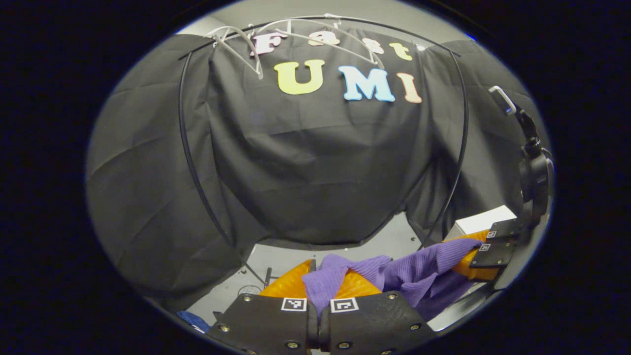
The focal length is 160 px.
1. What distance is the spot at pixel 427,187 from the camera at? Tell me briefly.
Around 41.1 in.
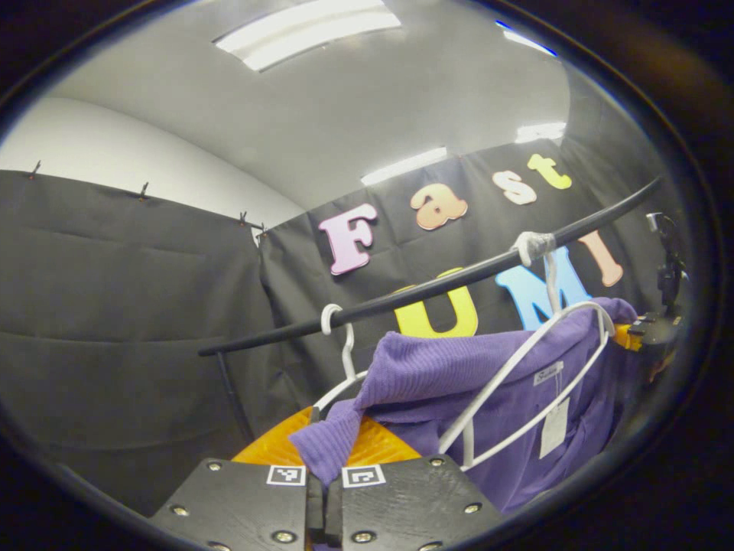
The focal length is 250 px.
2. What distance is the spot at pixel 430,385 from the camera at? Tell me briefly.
Around 4.6 in.
